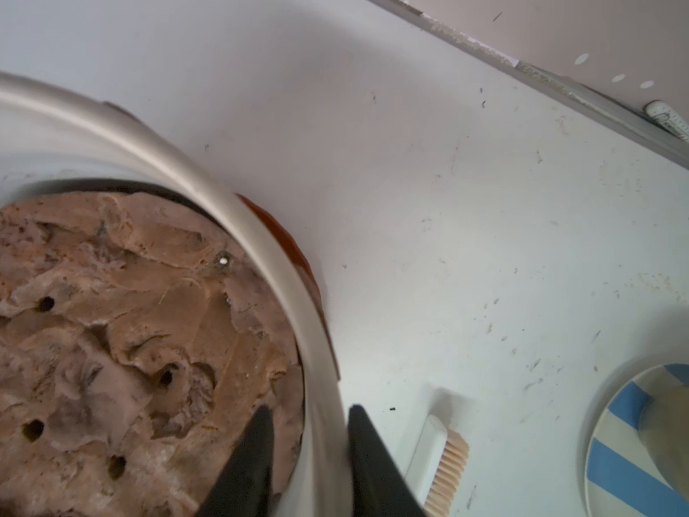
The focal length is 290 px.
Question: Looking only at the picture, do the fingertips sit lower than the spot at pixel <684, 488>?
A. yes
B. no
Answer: B

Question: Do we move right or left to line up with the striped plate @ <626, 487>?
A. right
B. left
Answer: A

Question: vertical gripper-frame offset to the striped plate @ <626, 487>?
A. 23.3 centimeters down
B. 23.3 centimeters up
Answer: A

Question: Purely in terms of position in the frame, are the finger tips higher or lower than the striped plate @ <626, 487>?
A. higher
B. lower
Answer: A

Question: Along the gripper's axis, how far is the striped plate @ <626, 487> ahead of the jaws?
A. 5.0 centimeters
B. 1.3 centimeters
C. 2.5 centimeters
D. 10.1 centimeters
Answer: D

